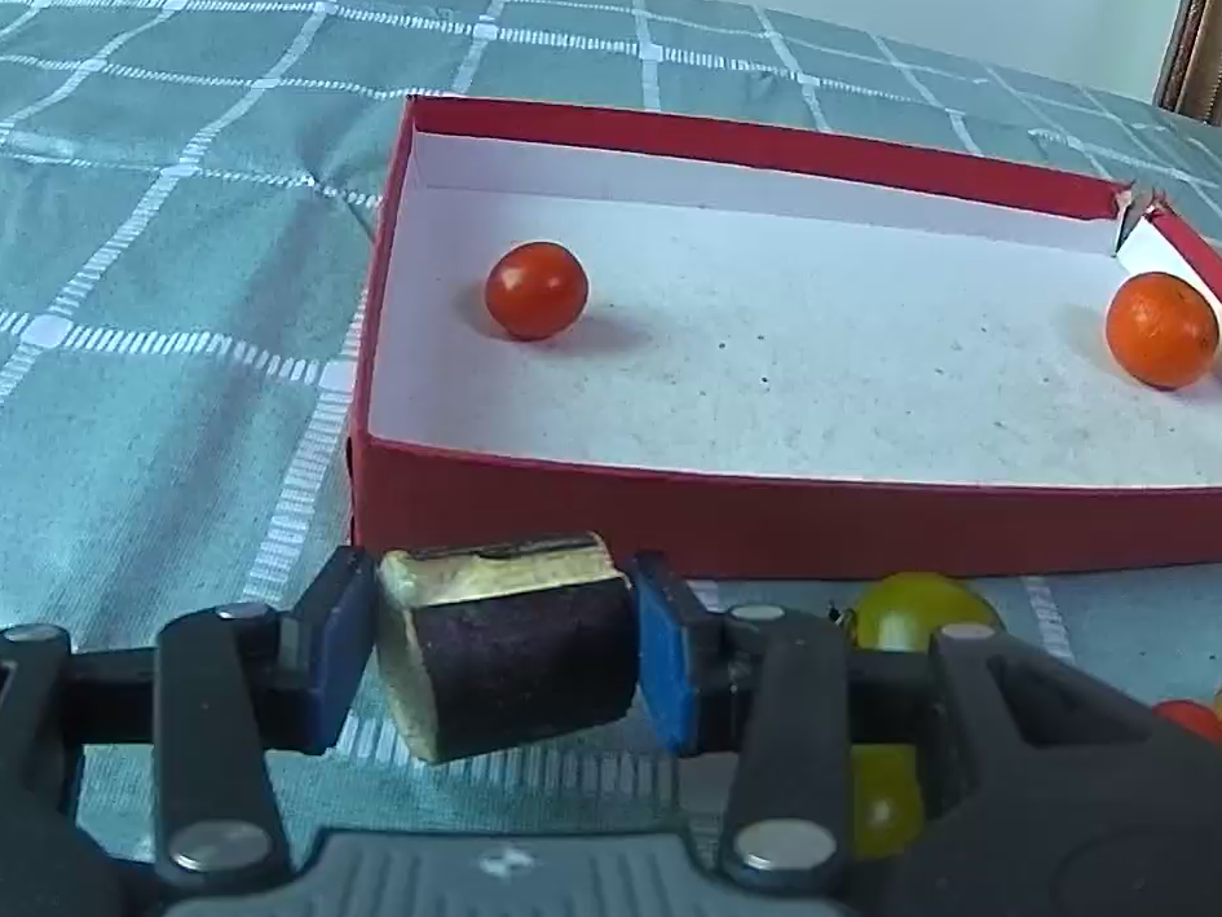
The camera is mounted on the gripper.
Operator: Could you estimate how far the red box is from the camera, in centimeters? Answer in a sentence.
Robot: The red box sits about 28.6 centimeters away.
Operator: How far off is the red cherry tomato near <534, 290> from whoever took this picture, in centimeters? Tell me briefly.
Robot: Looks like 26.5 centimeters.
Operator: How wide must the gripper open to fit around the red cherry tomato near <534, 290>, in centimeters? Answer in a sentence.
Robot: It measures about 2.8 centimeters.
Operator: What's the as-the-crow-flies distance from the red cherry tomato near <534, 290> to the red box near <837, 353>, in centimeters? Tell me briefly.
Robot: About 9.8 centimeters, straight-line.
